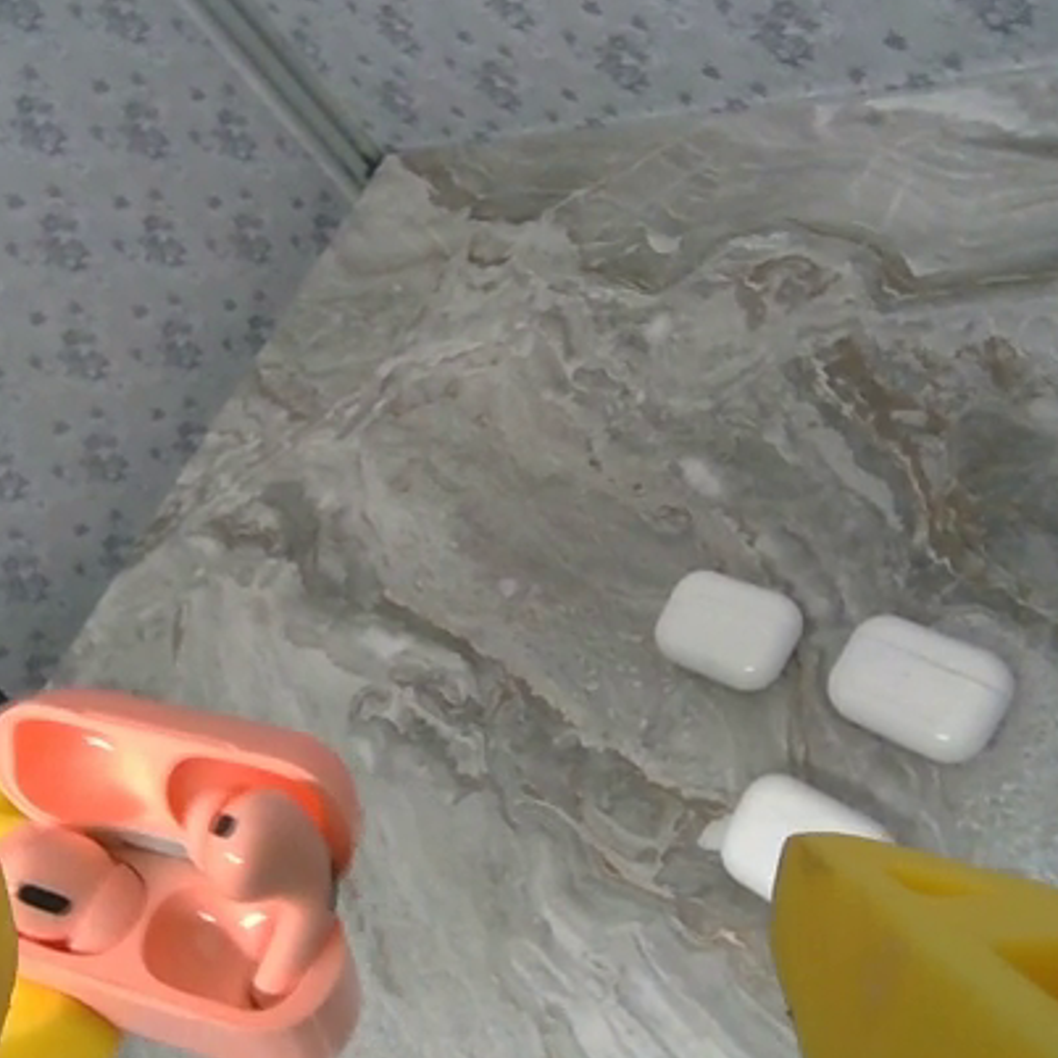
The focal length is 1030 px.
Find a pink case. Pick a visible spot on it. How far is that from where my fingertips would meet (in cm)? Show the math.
Where the fingertips would meet: pixel (391, 890), depth ≈ 9.3 cm
Pink case: pixel (117, 764), depth ≈ 14.7 cm
Ahead = object depth − fingertip depth = 14.7 − 9.3 = 5.4 cm
Right of the fingertips ≈ -3.9 cm
Down from the fingertips ≈ 0.2 cm
Total distance = √(ahead² + right² + down²) = √(5.4² + (-3.9)² + 0.2²) = 6.7 cm
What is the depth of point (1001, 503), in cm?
41.2
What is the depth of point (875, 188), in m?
0.539
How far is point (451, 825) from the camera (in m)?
0.490
